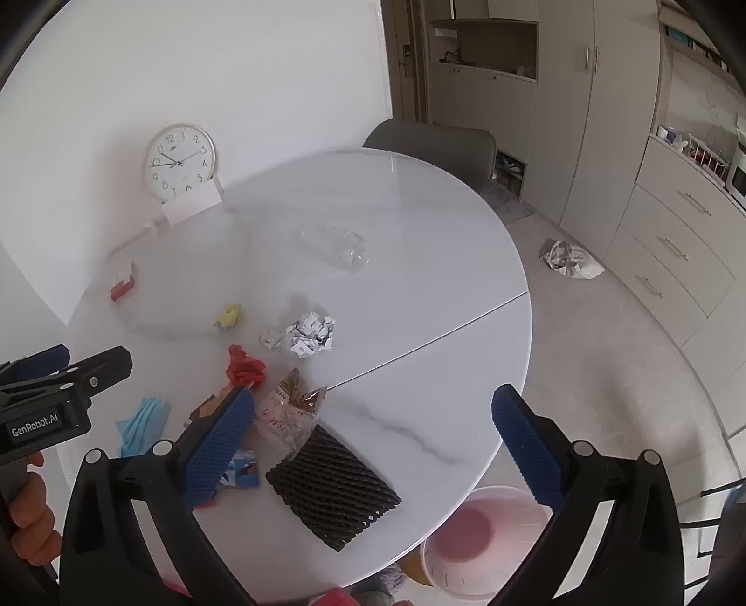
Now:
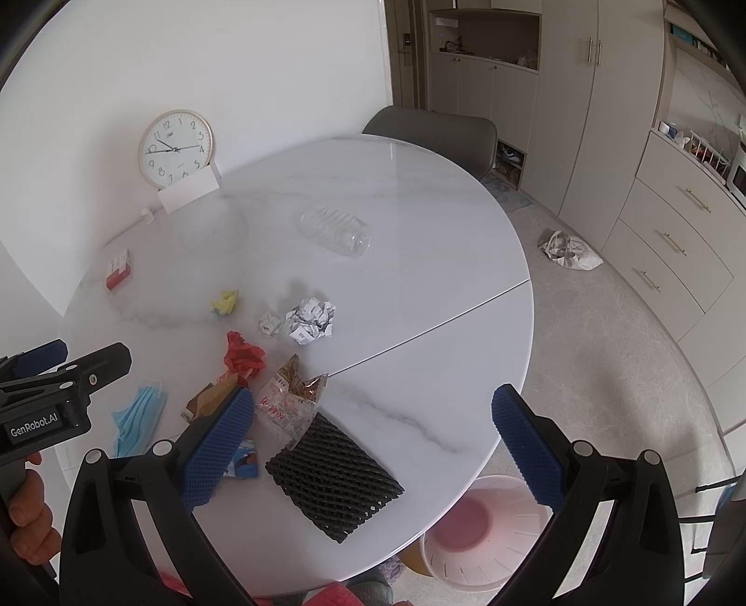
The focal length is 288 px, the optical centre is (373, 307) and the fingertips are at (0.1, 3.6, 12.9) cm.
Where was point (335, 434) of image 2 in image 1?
[334, 445]
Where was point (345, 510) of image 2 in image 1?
[343, 519]
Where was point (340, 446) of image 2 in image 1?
[338, 457]
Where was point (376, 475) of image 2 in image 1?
[374, 485]
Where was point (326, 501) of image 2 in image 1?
[325, 511]
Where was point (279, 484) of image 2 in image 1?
[279, 494]
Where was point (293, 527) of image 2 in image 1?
[292, 536]
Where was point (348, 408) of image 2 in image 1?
[347, 420]
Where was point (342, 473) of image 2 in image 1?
[341, 483]
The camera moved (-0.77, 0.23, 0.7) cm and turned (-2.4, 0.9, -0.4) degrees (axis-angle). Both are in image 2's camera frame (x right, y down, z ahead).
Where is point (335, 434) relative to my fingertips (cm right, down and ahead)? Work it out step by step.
In image 1: (334, 445)
Lens distortion: small
Without the rotation = (334, 445) rotated by (2.4, -0.9, 0.4) degrees = (329, 430)
Shift in x = 329 - 335 = -6 px, too small to triangulate
Depth ≈ 28.5 cm
Right of the camera ≈ -4.0 cm
Down from the camera ≈ 13.6 cm
Offset = (right, down, depth) - fingertips = (-4.0, 13.6, 28.5) - (0.1, 3.6, 12.9) = (-4.1, 10.0, 15.6) cm
Between the fingers? no
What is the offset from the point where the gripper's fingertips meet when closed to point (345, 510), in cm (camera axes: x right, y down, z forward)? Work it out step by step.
In image 1: (343, 519)
Lens distortion: too large to triangulate
Depth ≈ 23.2 cm
Right of the camera ≈ -2.8 cm
Down from the camera ≈ 20.2 cm
Offset = (right, down, depth) - fingertips = (-2.8, 20.2, 23.2) - (0.1, 3.6, 12.9) = (-2.9, 16.6, 10.3) cm
Between the fingers? no
